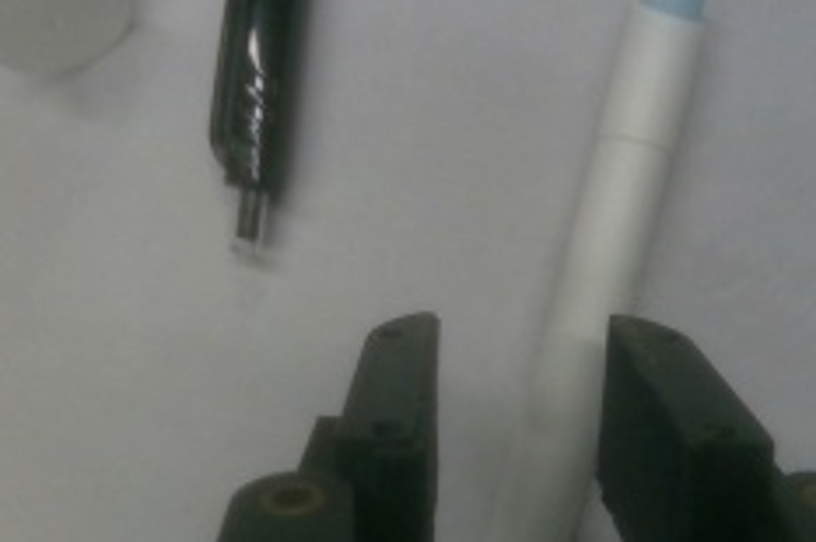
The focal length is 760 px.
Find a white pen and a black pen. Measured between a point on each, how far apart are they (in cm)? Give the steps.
White pen: at (551, 452), depth ≈ 10.6 cm
Black pen: at (257, 40), depth ≈ 13.2 cm
Gap across the image ≈ 8.2 cm
Depth gap = 13.2 - 10.6 = 2.6 cm
Total distance = √(gap across the image² + depth gap²) = √(8.2² + 2.6²) = 8.6 cm
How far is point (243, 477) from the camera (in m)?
0.142
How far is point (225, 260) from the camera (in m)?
0.144
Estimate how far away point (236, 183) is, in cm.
13.6
